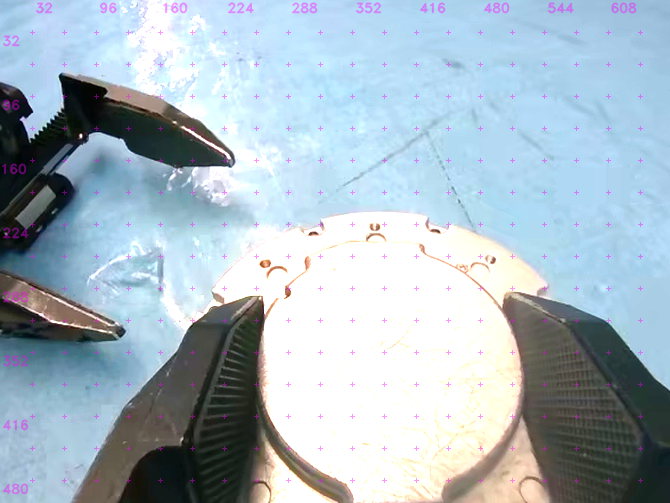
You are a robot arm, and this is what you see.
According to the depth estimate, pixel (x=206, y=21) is 28.2cm from the camera.
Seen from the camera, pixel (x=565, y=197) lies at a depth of 17.8cm.
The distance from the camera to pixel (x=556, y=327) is 8.2cm.
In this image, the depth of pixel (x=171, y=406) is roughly 6.5cm.
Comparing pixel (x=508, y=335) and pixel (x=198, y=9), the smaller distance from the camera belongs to pixel (x=508, y=335).
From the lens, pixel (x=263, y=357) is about 9.5cm away.
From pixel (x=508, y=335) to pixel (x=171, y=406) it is 6.9cm.
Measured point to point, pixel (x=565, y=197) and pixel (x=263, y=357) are 14.3cm apart.
